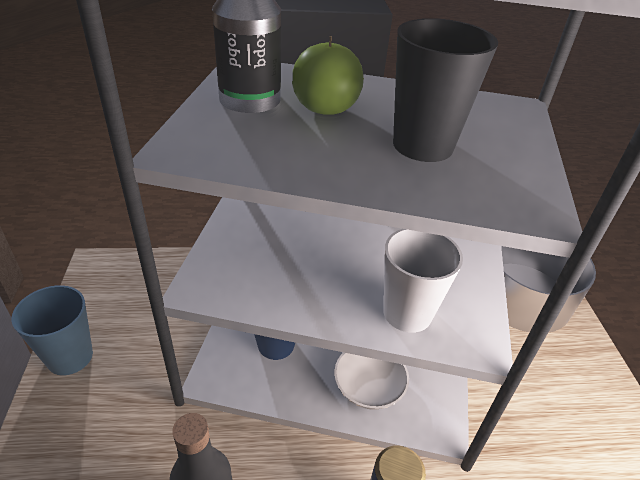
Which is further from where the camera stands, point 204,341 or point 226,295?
point 204,341

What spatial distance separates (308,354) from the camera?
2.519 ft

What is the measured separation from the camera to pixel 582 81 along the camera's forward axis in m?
3.479

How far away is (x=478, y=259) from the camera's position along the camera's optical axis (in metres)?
0.670

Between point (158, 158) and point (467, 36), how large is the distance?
1.004ft

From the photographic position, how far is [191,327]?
812 mm

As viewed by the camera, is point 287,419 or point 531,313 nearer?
point 287,419

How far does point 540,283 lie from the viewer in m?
0.928

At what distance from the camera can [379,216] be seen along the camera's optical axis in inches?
17.07

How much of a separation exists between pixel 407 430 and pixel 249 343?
0.262 metres

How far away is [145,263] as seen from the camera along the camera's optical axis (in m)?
0.525

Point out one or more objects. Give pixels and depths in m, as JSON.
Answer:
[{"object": "bowl", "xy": [371, 381], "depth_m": 0.734}]

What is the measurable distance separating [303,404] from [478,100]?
0.457 meters

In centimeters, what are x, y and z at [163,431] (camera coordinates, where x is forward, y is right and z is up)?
(68.0, -20.9, -25.6)

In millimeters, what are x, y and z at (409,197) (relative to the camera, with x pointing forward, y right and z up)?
(445, 78, 37)

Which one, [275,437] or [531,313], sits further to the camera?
[531,313]

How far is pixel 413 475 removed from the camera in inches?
20.52

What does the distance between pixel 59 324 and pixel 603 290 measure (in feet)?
6.296
